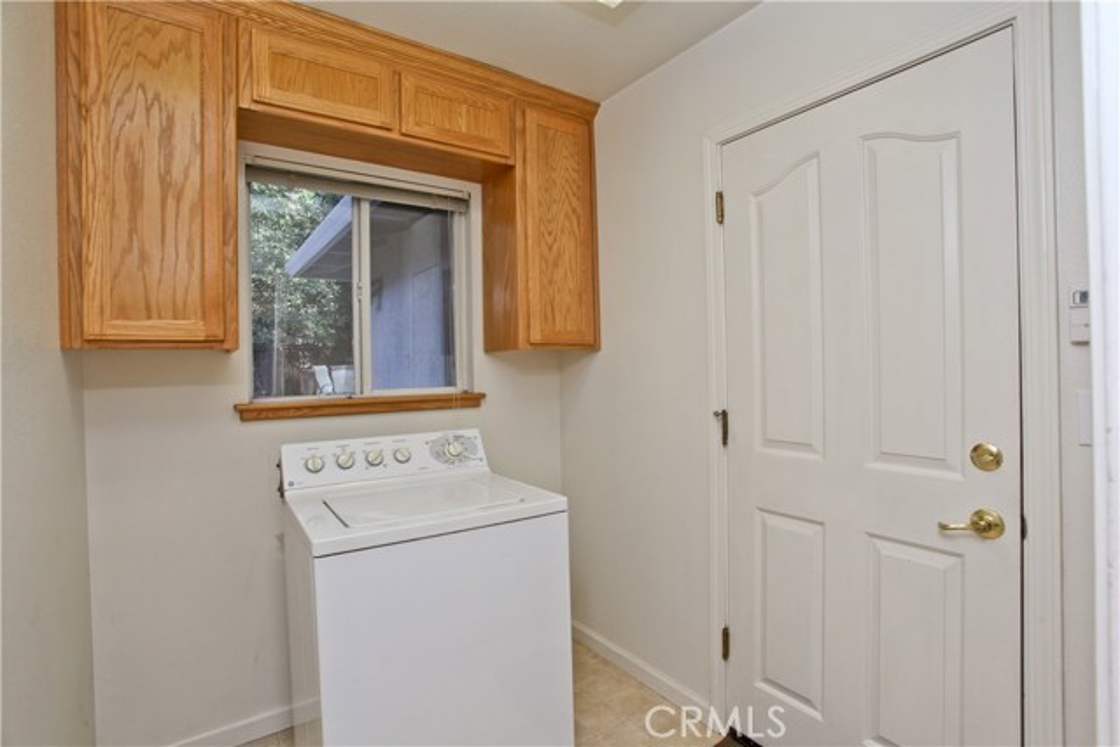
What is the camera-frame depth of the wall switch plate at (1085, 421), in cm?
112.6
